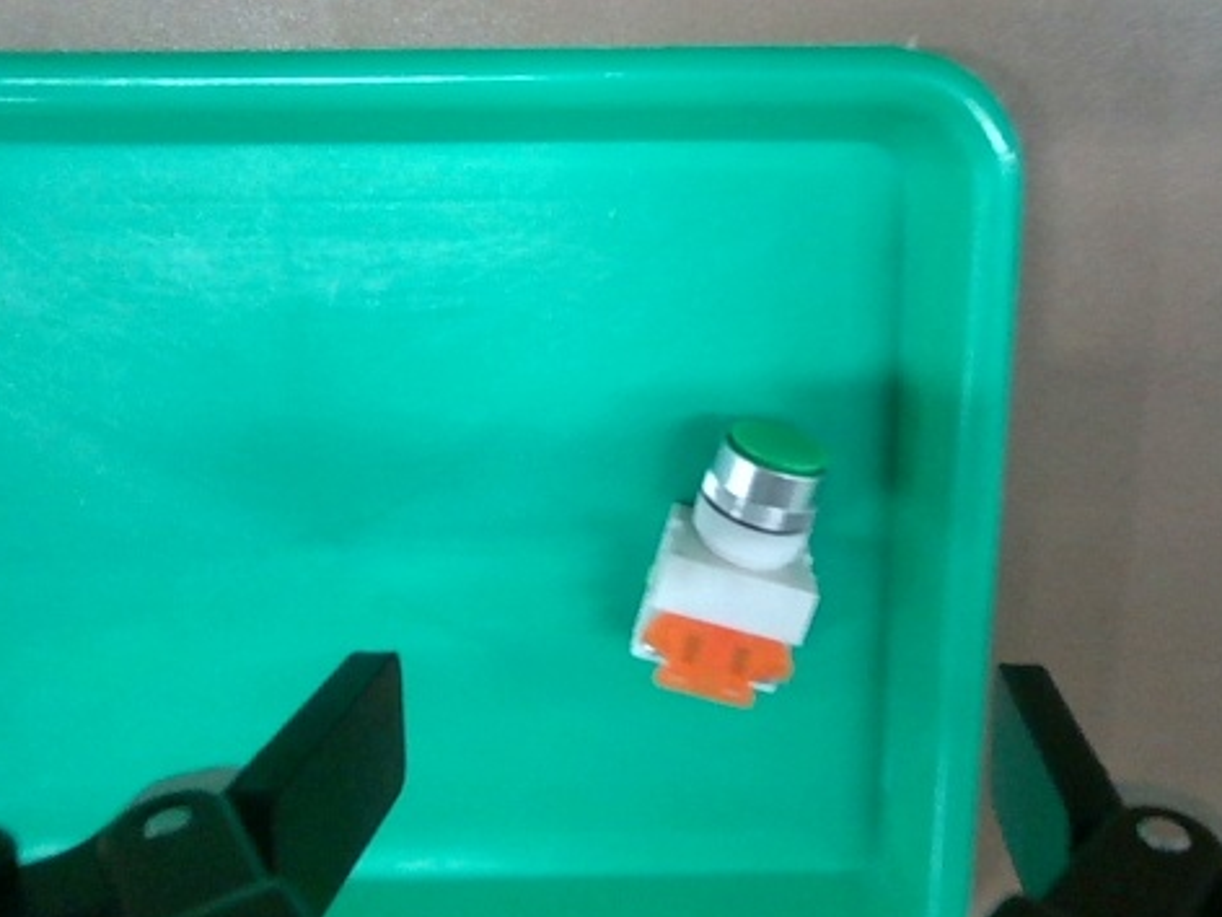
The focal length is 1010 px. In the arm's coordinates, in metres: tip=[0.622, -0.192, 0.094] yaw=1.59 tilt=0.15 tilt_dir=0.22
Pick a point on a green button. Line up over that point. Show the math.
Green button: at (767, 444)
Spot straight below the gripper: (707, 535)
Offset right in the image: about 0.014 m
Offset up in the image: about 0.019 m
Image right, in the arm's axes = (cos(yaw), sin(yaw)) = (cos(1.59), sin(1.59)) = (-0.019, 1.000)
Image up, in the arm's axes = (-sin(yaw), cos(yaw)) = (-1.000, -0.019)
Move = offset right * image right + offset up * image up = 0.014 * (-0.019, 1.000) + 0.019 * (-1.000, -0.019) = (-0.019, 0.014) m
Goal = tip + move = (0.622, -0.192) + (-0.019, 0.014) = (0.603, -0.178) m
Distance to move = sqrt((-0.019)^2 + 0.014^2) = 0.024 m
Already lined up (within 0.02 m)? 0.024 >= 0.02, so no
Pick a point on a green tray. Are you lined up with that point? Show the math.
Green tray: at (330, 353)
Spot straight below the gripper: (707, 535)
Offset right in the image: about -0.092 m
Offset up in the image: about 0.040 m
Image right, in the arm's axes = (cos(yaw), sin(yaw)) = (cos(1.59), sin(1.59)) = (-0.019, 1.000)
Image up, in the arm's axes = (-sin(yaw), cos(yaw)) = (-1.000, -0.019)
Move = offset right * image right + offset up * image up = -0.092 * (-0.019, 1.000) + 0.040 * (-1.000, -0.019) = (-0.038, -0.093) m
Goal = tip + move = (0.622, -0.192) + (-0.038, -0.093) = (0.584, -0.285) m
Distance to move = sqrt((-0.038)^2 + (-0.093)^2) = 0.100 m
Lined up (within 0.02 m)? 0.100 >= 0.02, so no
